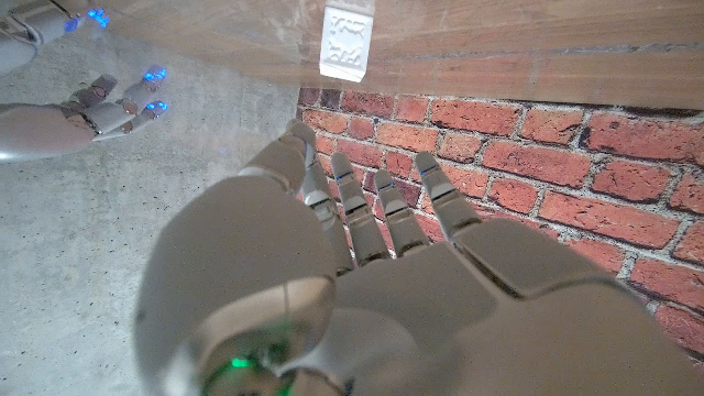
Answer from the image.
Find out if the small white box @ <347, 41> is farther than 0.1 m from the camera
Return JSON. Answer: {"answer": true}
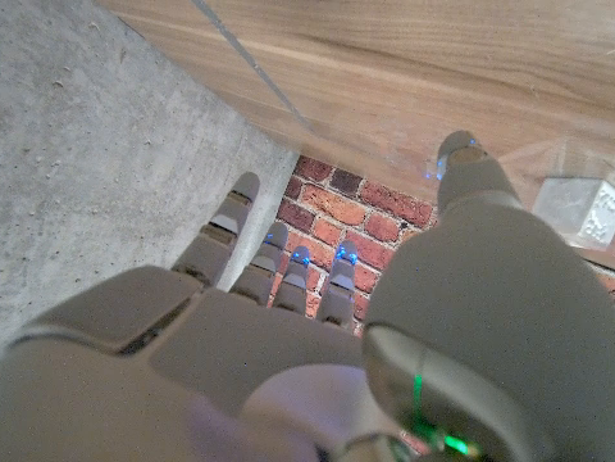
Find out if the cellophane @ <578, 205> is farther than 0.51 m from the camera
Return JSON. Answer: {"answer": false}
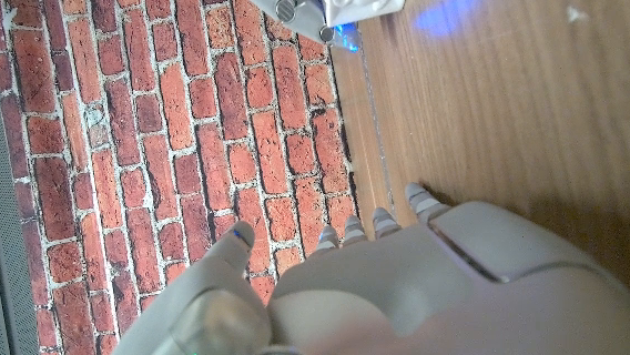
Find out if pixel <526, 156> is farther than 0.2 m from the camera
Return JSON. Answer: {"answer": false}
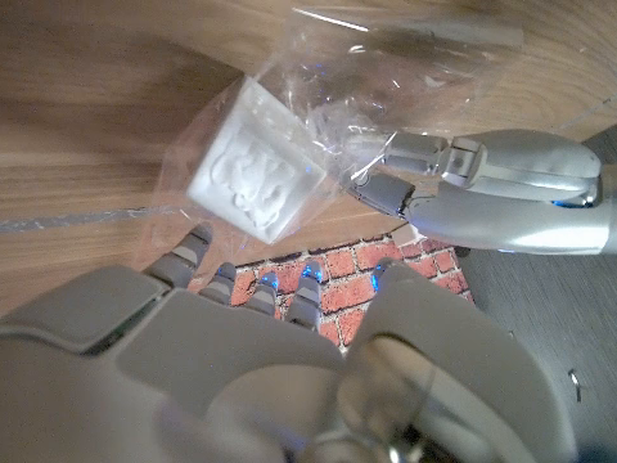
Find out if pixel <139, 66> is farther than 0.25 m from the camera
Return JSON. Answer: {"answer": false}
